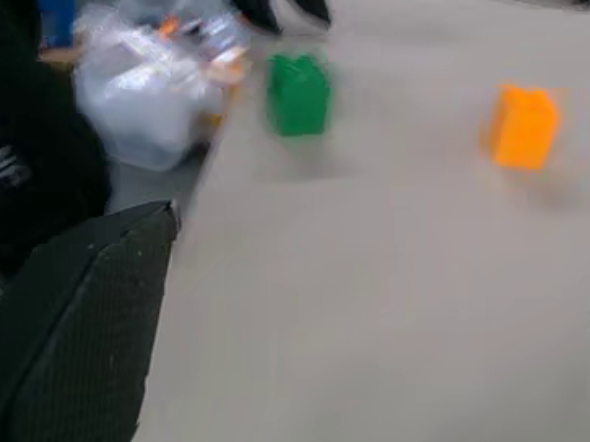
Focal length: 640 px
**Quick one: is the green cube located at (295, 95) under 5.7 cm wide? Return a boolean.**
true

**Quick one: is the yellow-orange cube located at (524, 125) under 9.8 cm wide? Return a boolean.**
true

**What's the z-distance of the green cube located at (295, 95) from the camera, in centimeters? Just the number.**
36.3

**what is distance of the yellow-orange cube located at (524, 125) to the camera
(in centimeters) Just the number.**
37.3

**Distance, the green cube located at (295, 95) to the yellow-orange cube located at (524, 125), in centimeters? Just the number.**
13.3

